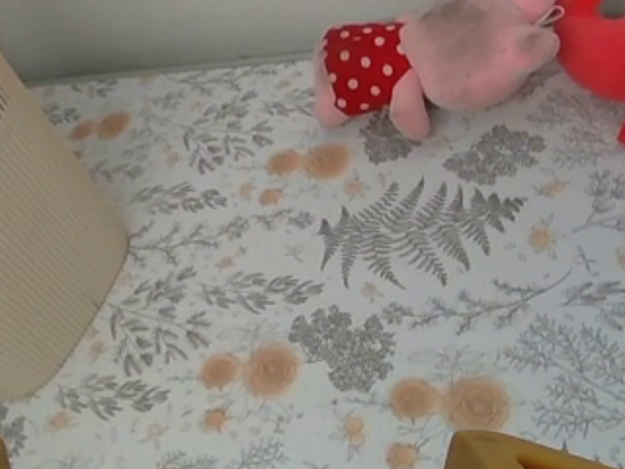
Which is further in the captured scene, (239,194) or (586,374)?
(239,194)

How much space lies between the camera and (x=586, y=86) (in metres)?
0.597

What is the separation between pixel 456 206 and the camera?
0.599 metres

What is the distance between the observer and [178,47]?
849mm

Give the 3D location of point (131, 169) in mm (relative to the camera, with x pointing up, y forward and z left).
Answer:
(65, 749, 180)

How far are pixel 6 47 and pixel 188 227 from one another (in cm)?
44.5

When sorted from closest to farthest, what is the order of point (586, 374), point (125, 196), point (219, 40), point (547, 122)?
point (586, 374) → point (547, 122) → point (125, 196) → point (219, 40)

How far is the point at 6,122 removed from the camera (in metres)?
0.526

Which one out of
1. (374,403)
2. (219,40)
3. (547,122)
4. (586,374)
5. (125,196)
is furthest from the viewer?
(219,40)

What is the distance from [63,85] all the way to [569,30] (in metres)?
0.564

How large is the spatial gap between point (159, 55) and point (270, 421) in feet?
1.602

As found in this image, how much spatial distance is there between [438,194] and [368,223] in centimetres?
5.8

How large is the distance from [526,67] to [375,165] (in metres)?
0.142

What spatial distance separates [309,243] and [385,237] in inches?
2.46

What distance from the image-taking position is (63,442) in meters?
0.591

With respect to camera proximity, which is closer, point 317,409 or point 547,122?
point 317,409

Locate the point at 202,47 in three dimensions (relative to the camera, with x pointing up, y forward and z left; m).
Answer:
(0.208, 0.839, 0.123)

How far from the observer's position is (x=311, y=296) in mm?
594

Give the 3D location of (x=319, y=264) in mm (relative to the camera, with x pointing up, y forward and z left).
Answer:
(-23, 609, -4)

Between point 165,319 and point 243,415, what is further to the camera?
point 165,319

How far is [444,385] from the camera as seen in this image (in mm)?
521

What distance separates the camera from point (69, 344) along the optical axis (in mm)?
627

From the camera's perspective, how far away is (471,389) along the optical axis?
20.27 inches
